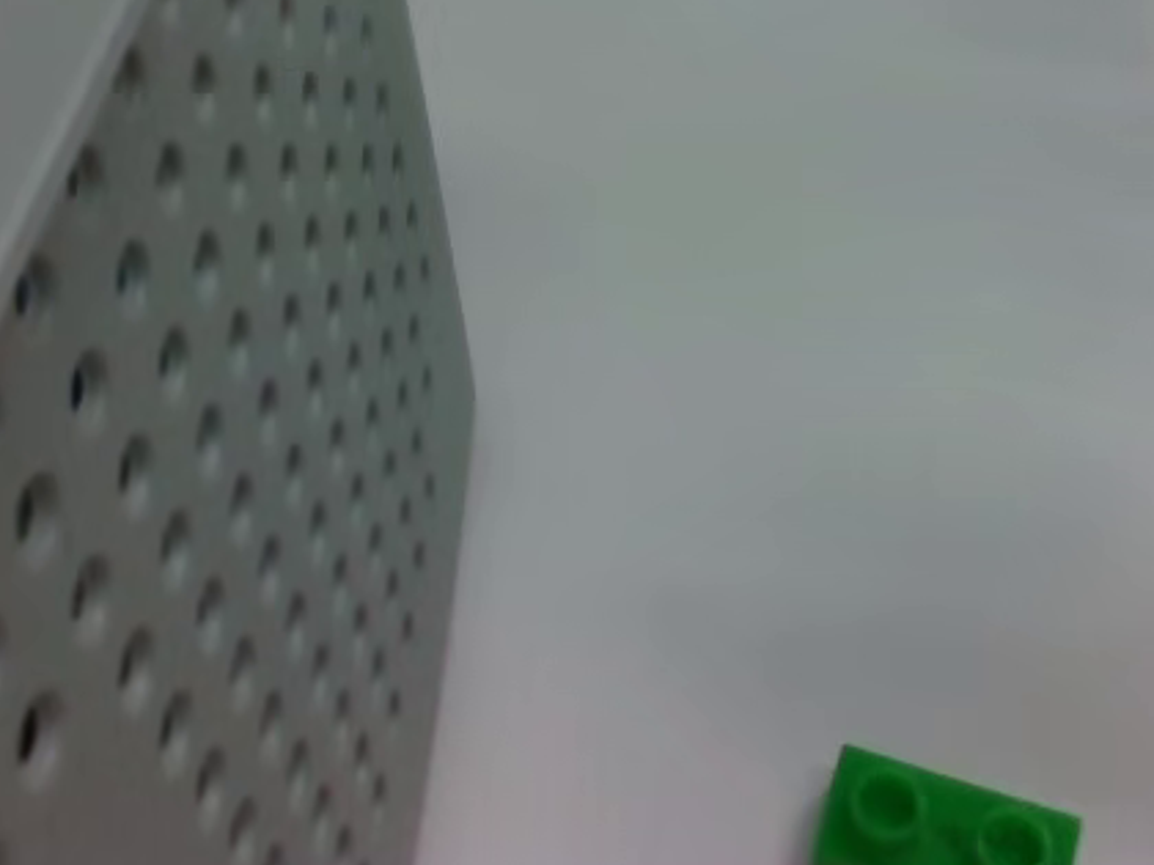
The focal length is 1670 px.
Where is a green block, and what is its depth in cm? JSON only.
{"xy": [949, 827], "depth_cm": 21.1}
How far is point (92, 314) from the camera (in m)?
0.114
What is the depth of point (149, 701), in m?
0.126
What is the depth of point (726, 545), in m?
0.249
